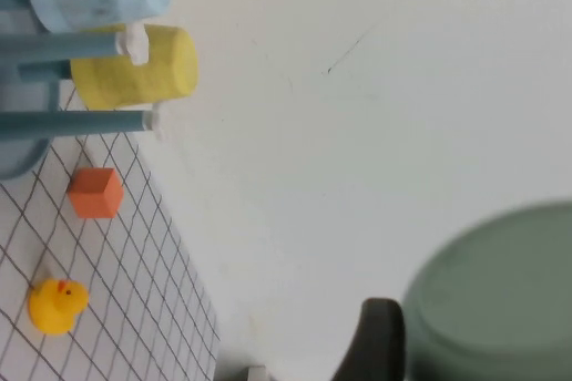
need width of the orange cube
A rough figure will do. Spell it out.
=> Fifty-four millimetres
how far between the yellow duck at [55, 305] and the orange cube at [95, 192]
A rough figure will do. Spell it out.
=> One hundred seventeen millimetres
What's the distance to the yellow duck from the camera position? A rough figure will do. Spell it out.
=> Five hundred sixty-five millimetres
